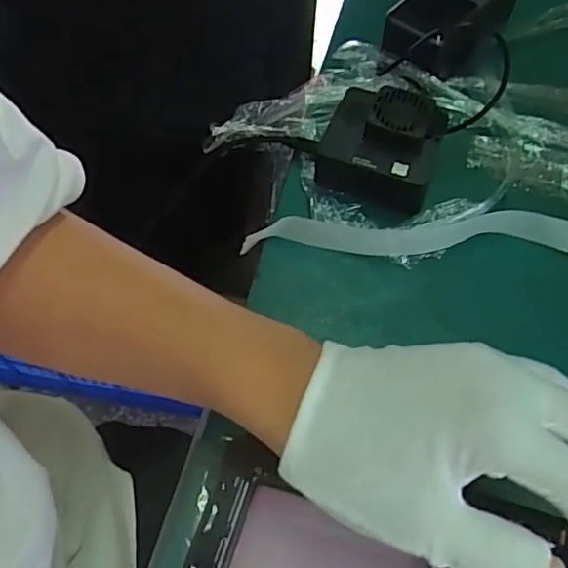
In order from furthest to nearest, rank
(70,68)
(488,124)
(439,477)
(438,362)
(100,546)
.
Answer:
1. (70,68)
2. (488,124)
3. (100,546)
4. (438,362)
5. (439,477)

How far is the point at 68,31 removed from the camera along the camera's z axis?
83.3 centimetres

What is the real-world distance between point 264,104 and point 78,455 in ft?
0.960

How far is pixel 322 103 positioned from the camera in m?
0.454

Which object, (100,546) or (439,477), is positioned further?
(100,546)

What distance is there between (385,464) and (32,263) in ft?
0.574

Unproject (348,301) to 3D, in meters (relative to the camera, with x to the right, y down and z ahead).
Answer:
(0.043, 0.011, 0.393)

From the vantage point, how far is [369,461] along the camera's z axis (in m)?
0.219

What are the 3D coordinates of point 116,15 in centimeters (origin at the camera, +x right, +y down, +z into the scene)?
(-23.0, -36.9, 81.4)

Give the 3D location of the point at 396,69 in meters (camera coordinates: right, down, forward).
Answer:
(0.081, -0.153, 0.425)

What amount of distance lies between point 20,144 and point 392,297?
0.780 feet

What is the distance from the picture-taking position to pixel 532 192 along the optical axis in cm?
42.8

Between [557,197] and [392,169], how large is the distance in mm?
130

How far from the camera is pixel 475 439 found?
0.705 ft

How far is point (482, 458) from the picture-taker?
0.216 m

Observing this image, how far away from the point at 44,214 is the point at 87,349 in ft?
0.219

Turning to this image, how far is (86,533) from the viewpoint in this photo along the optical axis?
375mm

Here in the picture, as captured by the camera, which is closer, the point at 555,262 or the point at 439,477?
the point at 439,477

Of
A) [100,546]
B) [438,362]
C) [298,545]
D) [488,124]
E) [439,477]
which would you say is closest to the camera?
[439,477]

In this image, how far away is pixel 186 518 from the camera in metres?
0.321

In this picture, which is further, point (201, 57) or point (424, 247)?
point (201, 57)

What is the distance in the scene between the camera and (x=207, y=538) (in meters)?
0.276

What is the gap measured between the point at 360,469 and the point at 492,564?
0.057 meters
